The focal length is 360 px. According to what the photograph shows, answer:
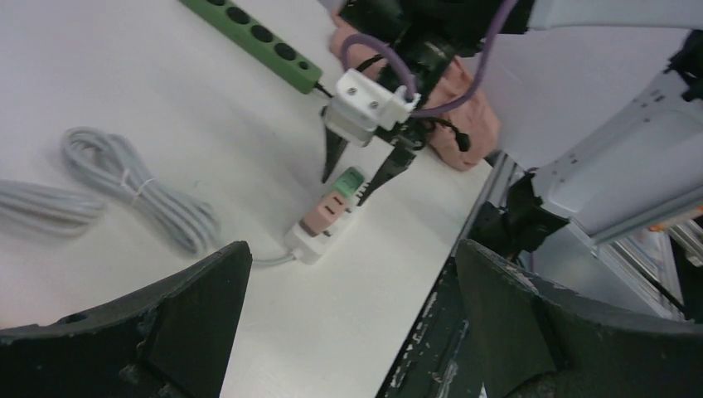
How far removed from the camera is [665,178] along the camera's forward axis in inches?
26.82

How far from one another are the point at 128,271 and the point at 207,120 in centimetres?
21.4

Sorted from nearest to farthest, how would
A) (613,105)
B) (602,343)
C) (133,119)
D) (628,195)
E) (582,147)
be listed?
1. (602,343)
2. (133,119)
3. (582,147)
4. (613,105)
5. (628,195)

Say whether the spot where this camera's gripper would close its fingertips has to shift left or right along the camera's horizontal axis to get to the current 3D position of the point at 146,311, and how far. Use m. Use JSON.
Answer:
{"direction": "left", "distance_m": 0.044}

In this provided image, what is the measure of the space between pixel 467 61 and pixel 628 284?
2.001 feet

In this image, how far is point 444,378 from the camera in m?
0.435

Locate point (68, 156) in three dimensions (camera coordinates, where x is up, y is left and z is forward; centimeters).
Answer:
(4.1, 27.2, 33.4)

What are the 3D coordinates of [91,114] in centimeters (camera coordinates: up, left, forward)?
(9.3, 29.0, 38.7)

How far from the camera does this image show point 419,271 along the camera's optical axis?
50.7 centimetres

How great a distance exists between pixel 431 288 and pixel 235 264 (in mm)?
414

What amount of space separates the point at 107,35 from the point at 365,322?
0.481 meters

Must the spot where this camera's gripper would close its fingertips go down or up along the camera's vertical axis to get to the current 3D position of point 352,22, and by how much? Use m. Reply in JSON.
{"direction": "up", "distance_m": 0.180}

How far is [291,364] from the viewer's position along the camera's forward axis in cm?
35.9

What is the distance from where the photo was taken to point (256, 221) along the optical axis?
42.0cm

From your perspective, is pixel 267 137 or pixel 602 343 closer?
pixel 602 343

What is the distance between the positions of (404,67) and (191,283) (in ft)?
0.932

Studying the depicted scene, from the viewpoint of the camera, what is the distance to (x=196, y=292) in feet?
0.323

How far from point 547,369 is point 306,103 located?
0.542 meters

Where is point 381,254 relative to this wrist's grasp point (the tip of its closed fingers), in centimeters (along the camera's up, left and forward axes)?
(-5.6, -3.5, 34.0)

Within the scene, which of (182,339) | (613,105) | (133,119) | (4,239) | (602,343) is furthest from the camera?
(613,105)

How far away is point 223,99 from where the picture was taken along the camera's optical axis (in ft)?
1.606

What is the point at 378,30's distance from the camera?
32.4cm

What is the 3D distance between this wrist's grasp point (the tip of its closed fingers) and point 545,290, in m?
0.077

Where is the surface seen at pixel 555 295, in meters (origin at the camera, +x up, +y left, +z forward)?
(-0.023, -0.048, 0.087)

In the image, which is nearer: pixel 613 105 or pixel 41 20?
pixel 41 20

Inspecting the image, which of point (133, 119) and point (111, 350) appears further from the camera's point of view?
point (133, 119)

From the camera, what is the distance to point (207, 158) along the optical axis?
1.414 feet
